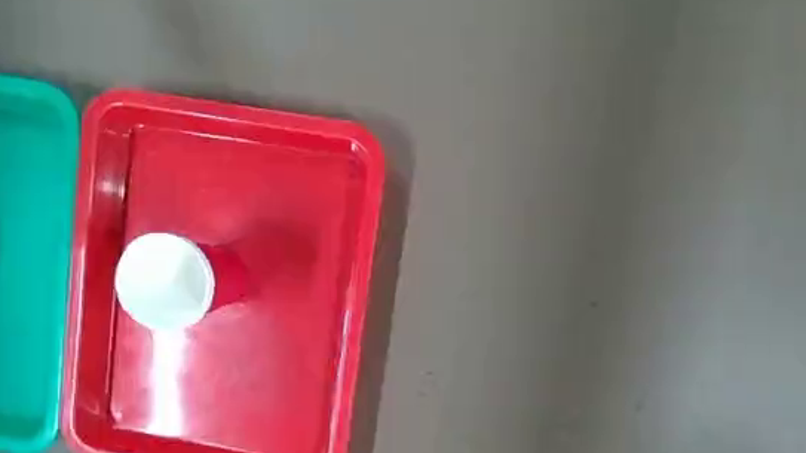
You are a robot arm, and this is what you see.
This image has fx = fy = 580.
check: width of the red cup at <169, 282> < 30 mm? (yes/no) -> No
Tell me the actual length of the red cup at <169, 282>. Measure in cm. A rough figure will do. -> 11
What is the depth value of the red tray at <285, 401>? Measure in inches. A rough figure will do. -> 21
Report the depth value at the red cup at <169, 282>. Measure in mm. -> 420
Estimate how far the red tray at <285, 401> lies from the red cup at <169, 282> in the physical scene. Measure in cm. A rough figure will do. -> 17
